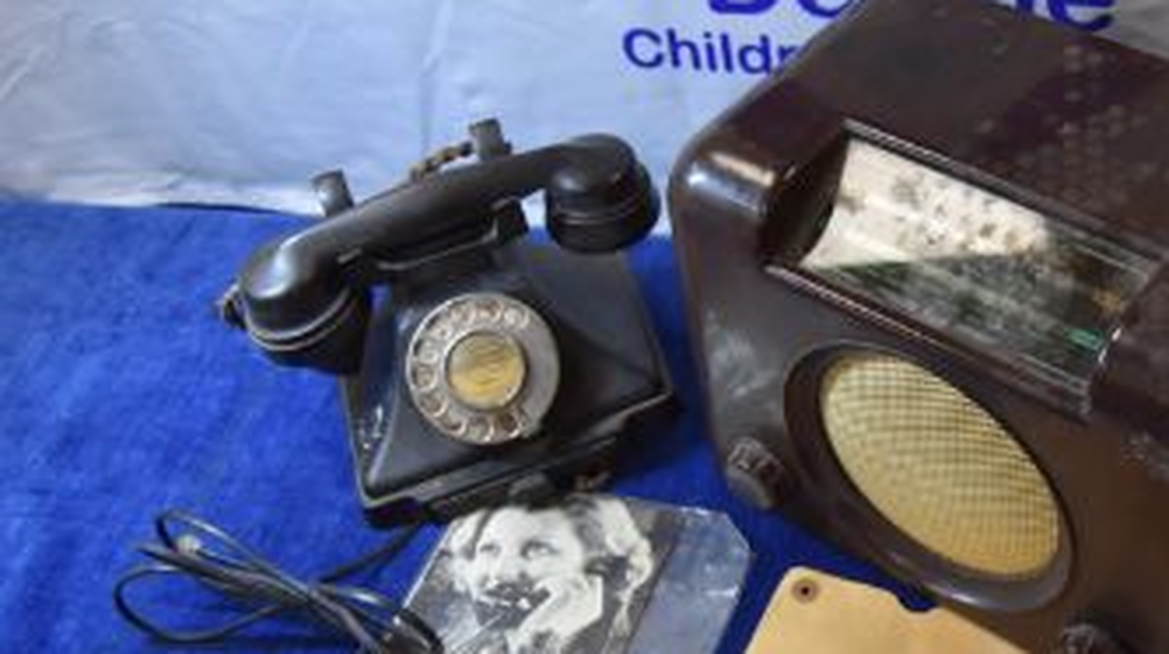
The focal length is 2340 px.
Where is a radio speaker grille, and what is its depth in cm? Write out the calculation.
Pixel: (939, 466)
Opposite edges: (827, 372), (1048, 564)
Apparent size = √((1048 - 827)² + (564 - 372)²) = 293 px
Actual size ≈ 12.6 cm
Distance = focal length · actual size / apparent size = 2340 · 12.6 / 293 = 100.6 cm
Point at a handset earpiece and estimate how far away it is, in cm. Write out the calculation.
Pixel: (600, 197)
Opposite edges: (582, 138), (614, 250)
Apparent size = √((614 - 582)² + (250 - 138)²) = 116 px
Actual size ≈ 5.4 cm
Distance = focal length · actual size / apparent size = 2340 · 5.4 / 116 = 108.9 cm
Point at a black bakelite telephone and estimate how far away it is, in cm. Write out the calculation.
Pixel: (470, 323)
Opposite edges: (271, 358), (638, 295)
Apparent size = √((638 - 271)² + (358 - 295)²) = 372 px
Actual size ≈ 17.9 cm
Distance = focal length · actual size / apparent size = 2340 · 17.9 / 372 = 112.6 cm
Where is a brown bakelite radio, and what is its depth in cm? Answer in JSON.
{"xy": [1051, 327], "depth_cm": 91.9}
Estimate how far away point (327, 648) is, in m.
1.115
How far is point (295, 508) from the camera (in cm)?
117.4
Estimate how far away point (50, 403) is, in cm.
123.9
